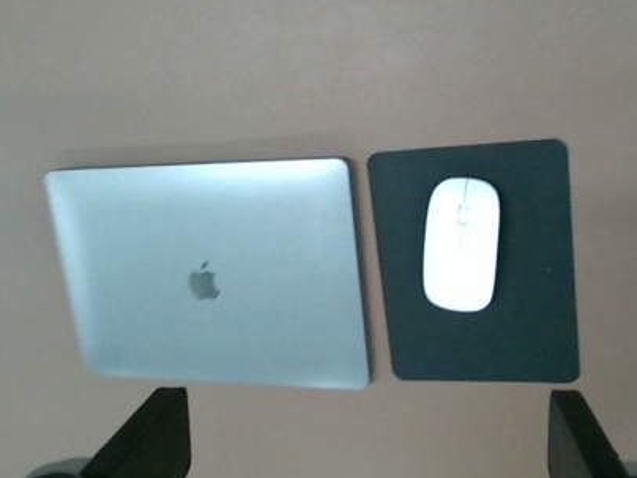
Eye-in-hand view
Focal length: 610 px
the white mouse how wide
about 2.3 in

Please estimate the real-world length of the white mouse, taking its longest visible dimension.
about 4.3 in

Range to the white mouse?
about 19.4 in

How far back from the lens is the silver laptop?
about 22.0 in

